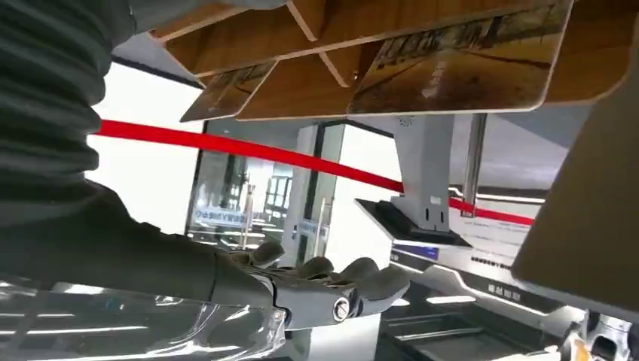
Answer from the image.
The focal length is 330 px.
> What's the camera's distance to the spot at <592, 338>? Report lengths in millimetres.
1390 millimetres
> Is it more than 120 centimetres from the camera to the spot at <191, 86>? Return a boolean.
True
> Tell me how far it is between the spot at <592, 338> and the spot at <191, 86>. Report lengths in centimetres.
328.6 centimetres
